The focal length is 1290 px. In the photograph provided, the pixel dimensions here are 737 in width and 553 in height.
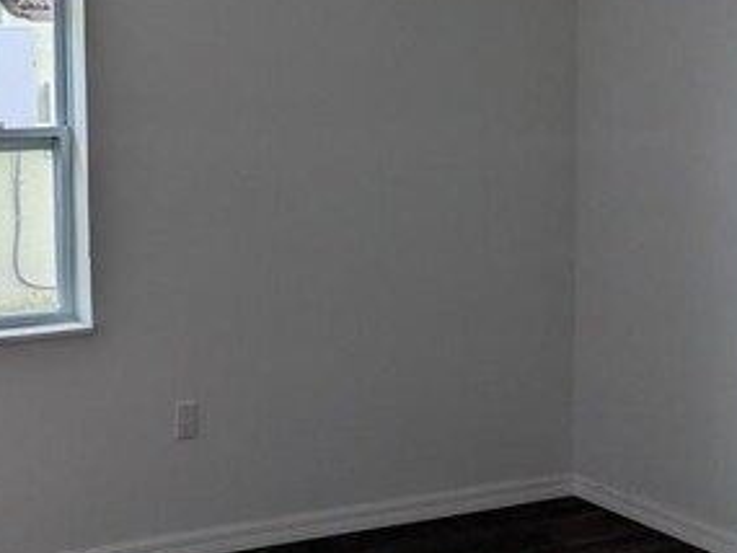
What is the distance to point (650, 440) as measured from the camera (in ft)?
15.2

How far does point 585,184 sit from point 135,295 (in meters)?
1.73

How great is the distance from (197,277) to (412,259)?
0.80 meters

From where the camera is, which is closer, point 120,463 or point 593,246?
point 120,463

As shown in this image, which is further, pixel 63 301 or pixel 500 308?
pixel 500 308

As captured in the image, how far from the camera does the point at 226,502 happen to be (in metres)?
4.28

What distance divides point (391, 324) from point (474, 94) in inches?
33.6

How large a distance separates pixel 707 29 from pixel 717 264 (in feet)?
2.46

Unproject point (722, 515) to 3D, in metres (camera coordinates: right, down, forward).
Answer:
(1.12, 0.77, 4.39)

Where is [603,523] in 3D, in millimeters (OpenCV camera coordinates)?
(804, 854, 4686)

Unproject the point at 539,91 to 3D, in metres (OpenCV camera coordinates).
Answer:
(0.60, -0.66, 4.69)

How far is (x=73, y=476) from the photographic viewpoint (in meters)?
3.98

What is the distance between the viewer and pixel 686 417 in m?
4.49

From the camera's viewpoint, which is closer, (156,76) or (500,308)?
(156,76)

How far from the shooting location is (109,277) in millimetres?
3971

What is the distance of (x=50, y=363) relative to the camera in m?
3.91

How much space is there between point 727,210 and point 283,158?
1.41 meters

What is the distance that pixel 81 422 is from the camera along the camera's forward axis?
3.98 m

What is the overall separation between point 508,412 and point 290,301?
1001mm

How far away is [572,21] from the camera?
15.5 feet

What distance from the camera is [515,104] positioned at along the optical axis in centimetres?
465
